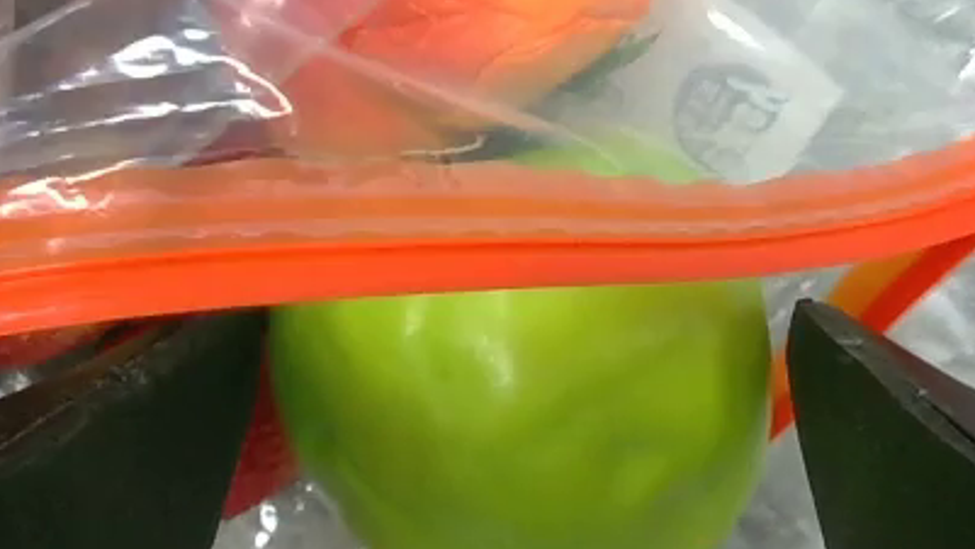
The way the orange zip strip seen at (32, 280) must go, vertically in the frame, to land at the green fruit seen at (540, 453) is down.
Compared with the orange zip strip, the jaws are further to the right in the image.
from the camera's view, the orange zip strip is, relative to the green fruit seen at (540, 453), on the left.
